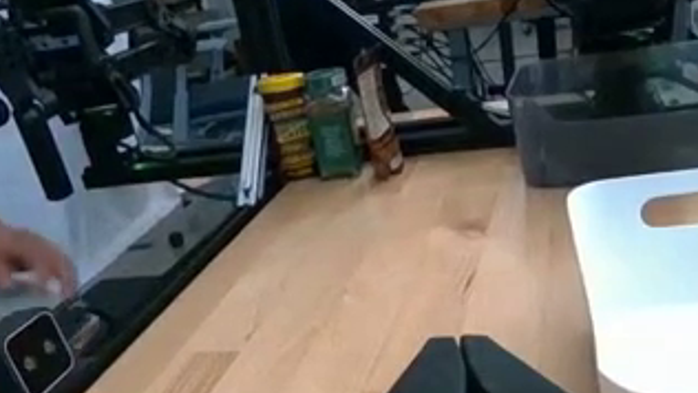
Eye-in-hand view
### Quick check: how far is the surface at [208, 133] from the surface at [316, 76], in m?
~0.210 m

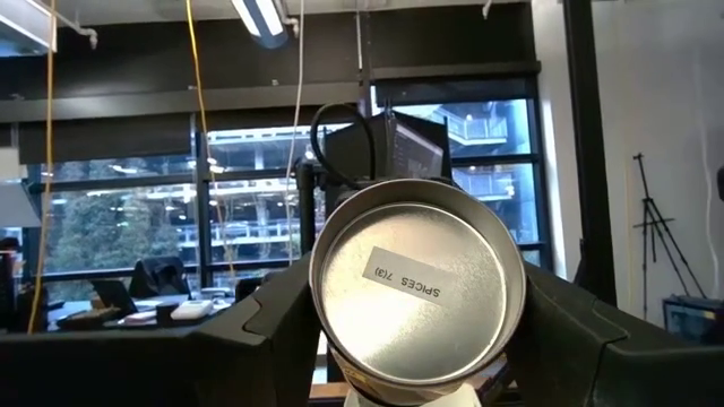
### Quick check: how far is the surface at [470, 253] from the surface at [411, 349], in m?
~0.028 m

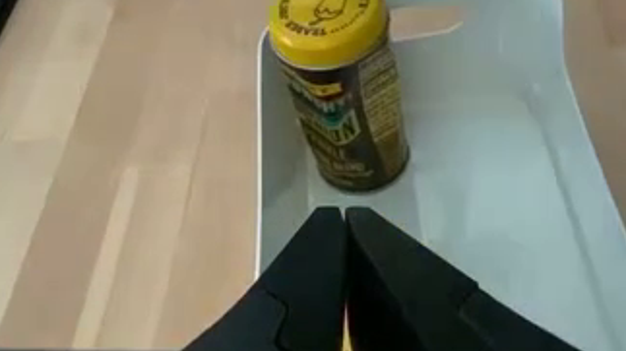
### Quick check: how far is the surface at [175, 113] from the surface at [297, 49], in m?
~0.165 m

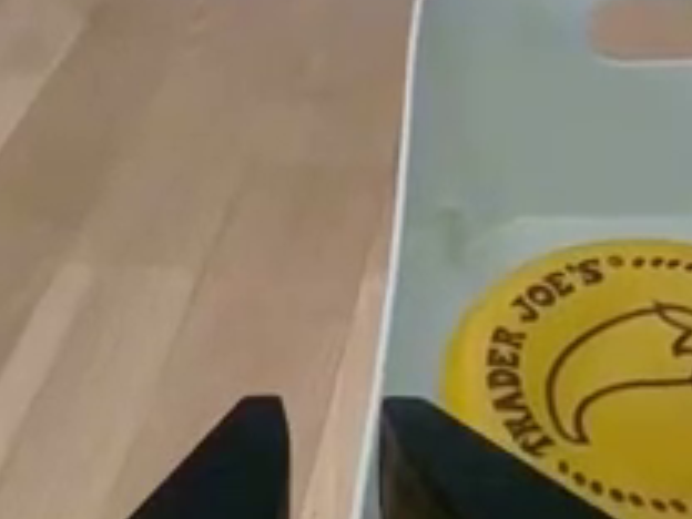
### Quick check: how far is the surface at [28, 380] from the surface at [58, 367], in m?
~0.009 m

